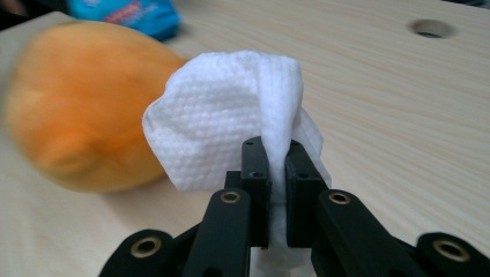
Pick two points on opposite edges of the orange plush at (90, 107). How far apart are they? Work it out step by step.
Physical size ≈ 10.7 cm
Endpoints: (75, 190), (106, 23)
Size in the image = sqrt((106 - 75)^2 + (190 - 23)^2) = 170 px
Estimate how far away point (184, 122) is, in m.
0.109
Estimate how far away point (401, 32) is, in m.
0.312
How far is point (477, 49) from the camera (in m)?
0.276
